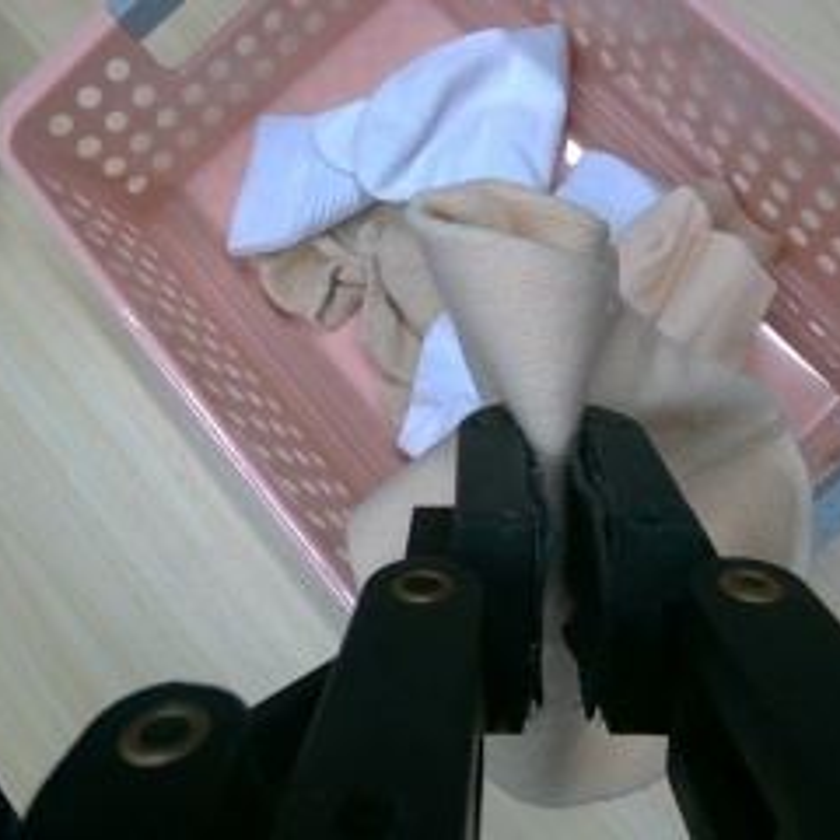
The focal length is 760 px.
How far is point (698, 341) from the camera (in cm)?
26.7
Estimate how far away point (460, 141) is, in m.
0.31
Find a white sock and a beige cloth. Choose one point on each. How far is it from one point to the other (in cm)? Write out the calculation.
White sock: at (302, 197), depth: about 31.4 cm
Beige cloth: at (565, 348), depth: about 10.3 cm
Difference across the image: about 11.8 cm
Depth difference = 31.4 - 10.3 = 21.1 cm
Straight-line distance = sqrt(difference across the image^2 + depth difference^2) = sqrt(11.8^2 + 21.1^2) = 24.2 cm
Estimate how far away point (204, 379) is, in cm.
25.8
